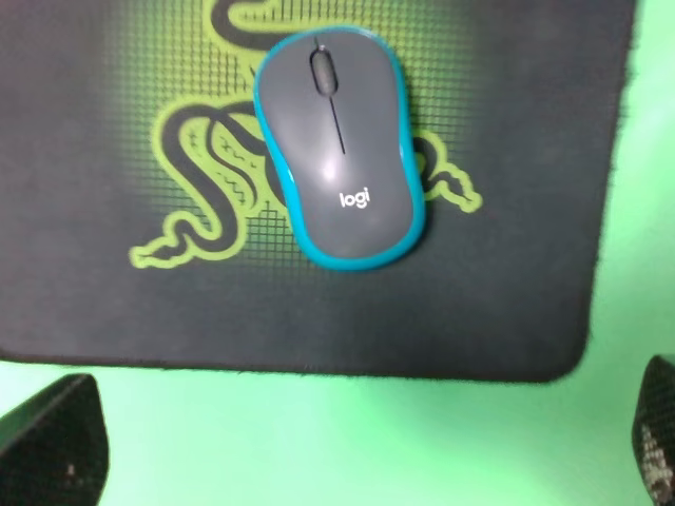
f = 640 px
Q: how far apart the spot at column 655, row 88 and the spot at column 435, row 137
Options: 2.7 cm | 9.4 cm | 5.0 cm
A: 9.4 cm
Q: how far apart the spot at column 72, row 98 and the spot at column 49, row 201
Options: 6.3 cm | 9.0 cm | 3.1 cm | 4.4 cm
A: 4.4 cm
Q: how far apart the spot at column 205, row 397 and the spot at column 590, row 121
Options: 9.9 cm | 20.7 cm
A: 20.7 cm
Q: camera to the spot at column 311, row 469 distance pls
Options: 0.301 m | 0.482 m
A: 0.301 m
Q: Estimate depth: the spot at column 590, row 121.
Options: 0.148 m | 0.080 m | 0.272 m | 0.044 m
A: 0.272 m
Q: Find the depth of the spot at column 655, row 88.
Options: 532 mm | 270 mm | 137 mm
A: 270 mm
